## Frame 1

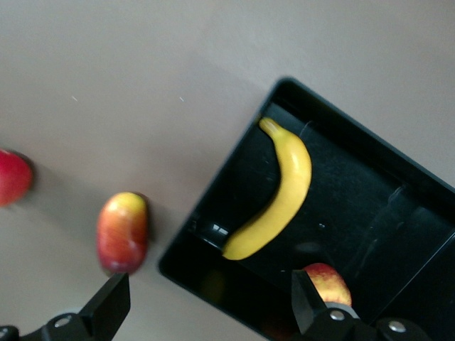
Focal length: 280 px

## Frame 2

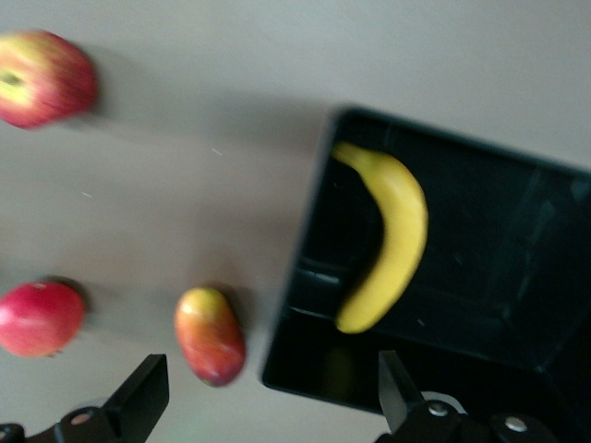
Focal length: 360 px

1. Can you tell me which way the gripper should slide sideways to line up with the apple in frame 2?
left
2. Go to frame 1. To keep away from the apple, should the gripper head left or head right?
left
